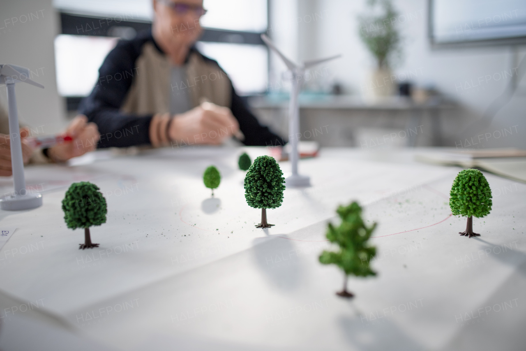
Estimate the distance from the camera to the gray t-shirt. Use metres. 1.64 m
